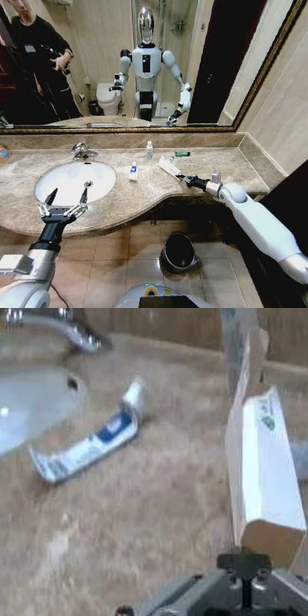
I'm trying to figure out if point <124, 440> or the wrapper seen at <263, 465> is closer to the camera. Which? the wrapper seen at <263, 465>
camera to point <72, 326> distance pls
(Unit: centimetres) 74.6 centimeters
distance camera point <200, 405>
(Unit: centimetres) 47.0 centimeters
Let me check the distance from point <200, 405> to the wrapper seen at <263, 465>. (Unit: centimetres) 24.1 centimeters
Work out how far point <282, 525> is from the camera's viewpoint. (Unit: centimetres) 20.4 centimeters
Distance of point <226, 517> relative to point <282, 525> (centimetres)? 10.3 centimeters
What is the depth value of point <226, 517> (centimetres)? 30.7 centimeters
